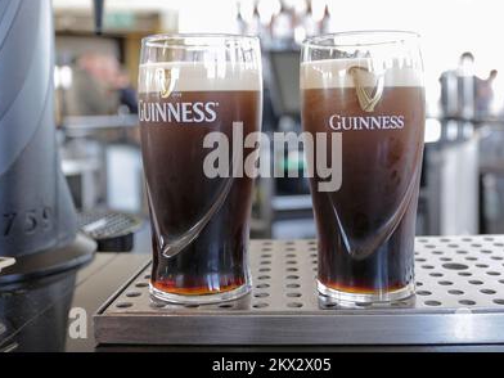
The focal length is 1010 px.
- Estimate the guinness pint glass near (370, 160)'s real width, not how big it looks in the image. (Unit: cm)
= 7.2
- how long is the thing, the guinness pint glass near (370, 160)
(Unit: cm)
= 17.3
